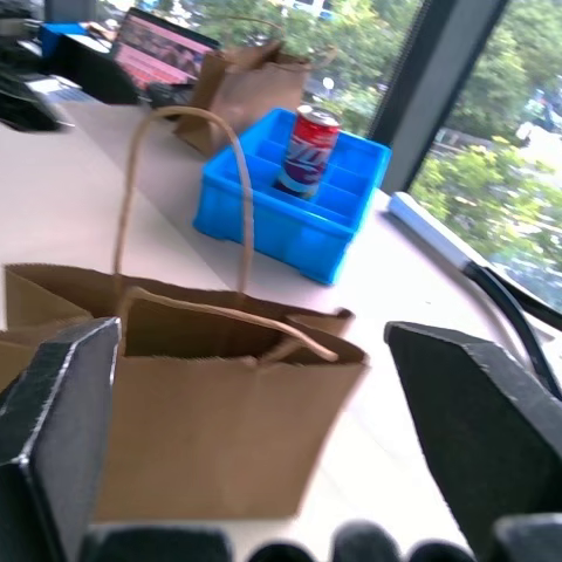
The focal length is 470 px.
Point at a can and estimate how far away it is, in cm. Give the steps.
Position in the image: (314, 135)
Opposite edges: (296, 194), (321, 109)
Apparent size = √((321 − 296)² + (194 − 109)²) = 89 px
Physical size ≈ 10.0 cm
Depth = focal length × physical size / apparent size = 470 × 10.0 / 89 = 52.8 cm
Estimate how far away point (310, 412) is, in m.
0.242
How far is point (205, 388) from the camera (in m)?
0.213
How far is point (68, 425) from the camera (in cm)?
6.9
